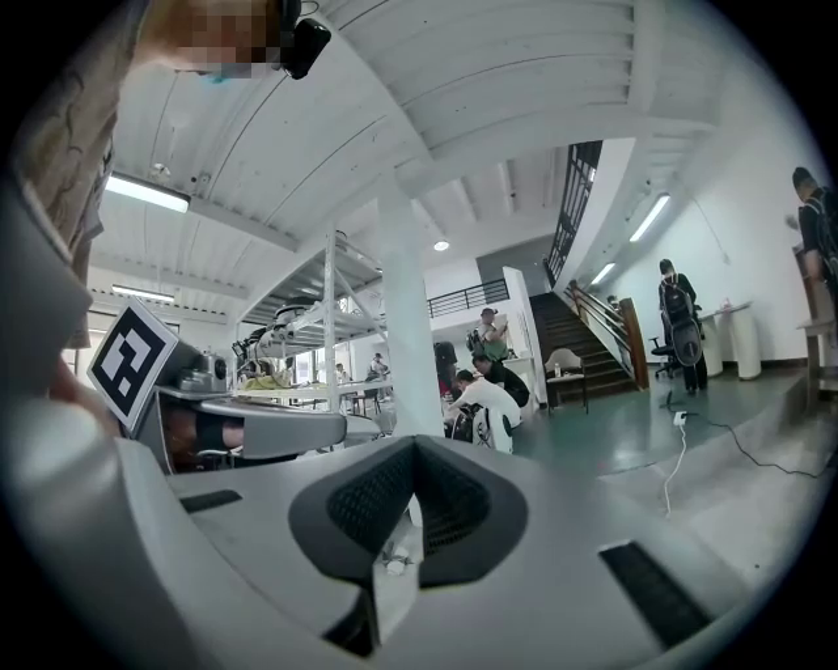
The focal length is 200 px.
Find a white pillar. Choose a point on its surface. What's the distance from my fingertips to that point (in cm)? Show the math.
Where the fingertips would meet: at (405, 427), depth ≈ 10.7 cm
White pillar: at (409, 326), depth ≈ 116.2 cm
Ahead = object depth - fingertip depth = 116.2 - 10.7 = 105.5 cm
Right of the fingertips ≈ -4.5 cm
Down from the fingertips ≈ -10.0 cm
Straight-line distance = √(ahead² + right² + down²) = √(105.5² + (-4.5)² + (-10.0)²) = 106.1 cm
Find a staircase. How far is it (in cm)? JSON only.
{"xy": [595, 346], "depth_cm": 261.6}
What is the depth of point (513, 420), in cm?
147.7
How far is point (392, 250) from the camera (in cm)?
128.9
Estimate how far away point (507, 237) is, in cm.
569.6
